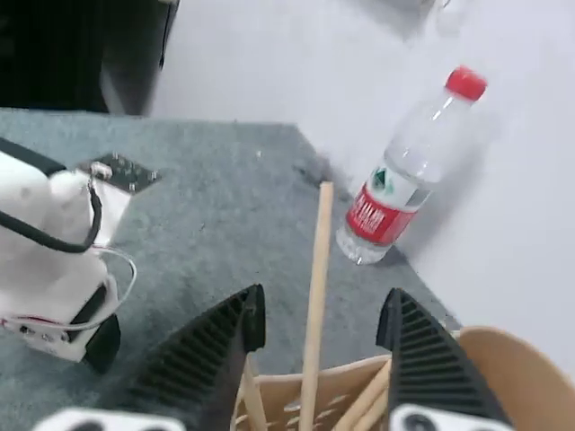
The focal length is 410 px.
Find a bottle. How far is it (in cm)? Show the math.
Position in the image: (422, 152)
Edge pixels: (344, 253), (478, 76)
Size in pixels = √((478 − 344)² + (253 − 76)²) = 222 px
True size ≈ 21.3 cm
Distance = focal length × true size / size in pixels = 410 × 21.3 / 222 = 39.3 cm
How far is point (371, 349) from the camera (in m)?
0.372
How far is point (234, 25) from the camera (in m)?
0.694
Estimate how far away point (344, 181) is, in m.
0.541
